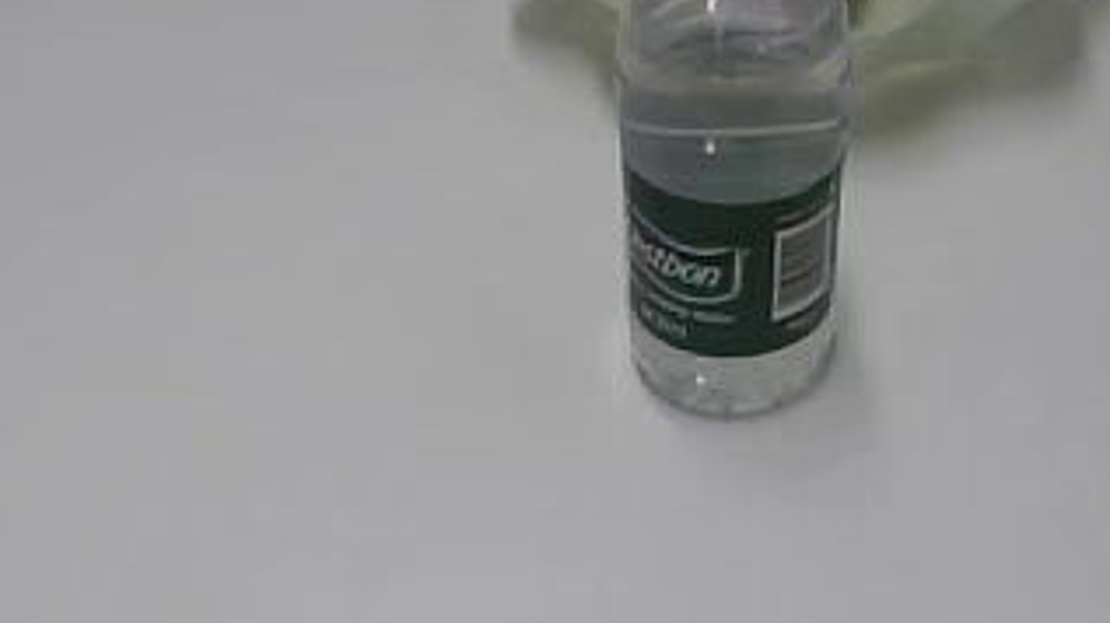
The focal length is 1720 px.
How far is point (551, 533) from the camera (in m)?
0.454
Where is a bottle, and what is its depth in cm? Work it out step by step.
Location: (737, 29)
Opposite edges: (618, 82), (849, 82)
Size in pixels = 849 − 618 = 231 px
Physical size ≈ 5.6 cm
Distance = focal length × physical size / size in pixels = 1720 × 5.6 / 231 = 41.7 cm
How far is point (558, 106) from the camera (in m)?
0.584
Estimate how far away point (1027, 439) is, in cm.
47.4
